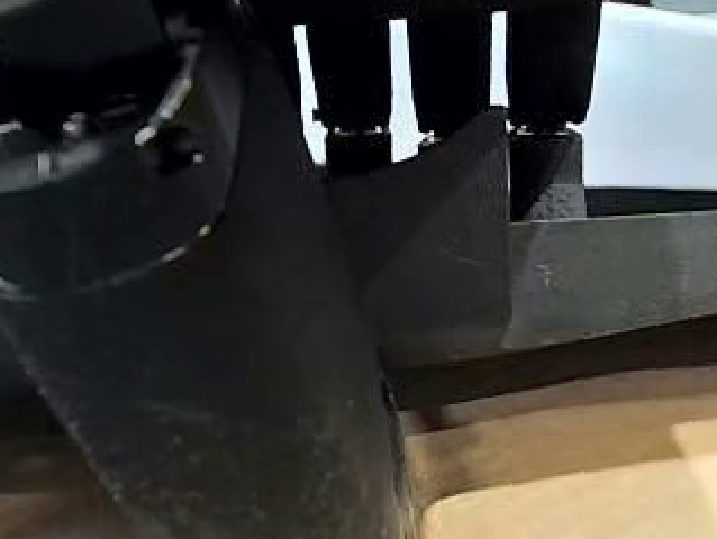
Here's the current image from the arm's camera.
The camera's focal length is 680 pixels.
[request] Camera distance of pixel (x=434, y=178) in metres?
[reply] 0.099 meters.
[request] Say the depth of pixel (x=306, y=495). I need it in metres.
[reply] 0.079 meters.
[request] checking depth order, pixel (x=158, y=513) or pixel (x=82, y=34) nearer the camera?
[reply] Pixel (x=82, y=34).
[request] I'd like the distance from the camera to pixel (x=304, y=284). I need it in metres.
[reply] 0.071 meters.
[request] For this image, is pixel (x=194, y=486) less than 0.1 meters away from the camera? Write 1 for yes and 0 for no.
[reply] 1
